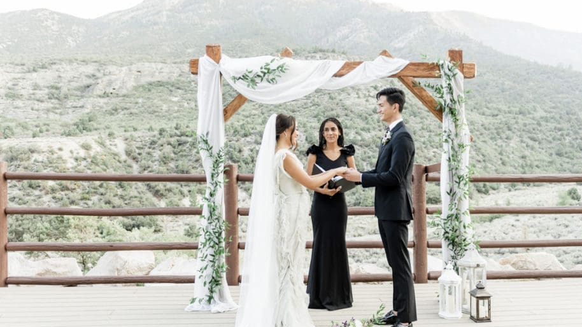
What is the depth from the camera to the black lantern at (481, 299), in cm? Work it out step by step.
Edges: (480, 280), (480, 322)
Physical size across the view ≈ 34.6 cm
Size in the image = 322 − 280 = 42 px
Focal length ≈ 500 px
Distance from the camera = focal length × physical size / size in the image = 500 × 34.6 / 42 = 411.9 cm
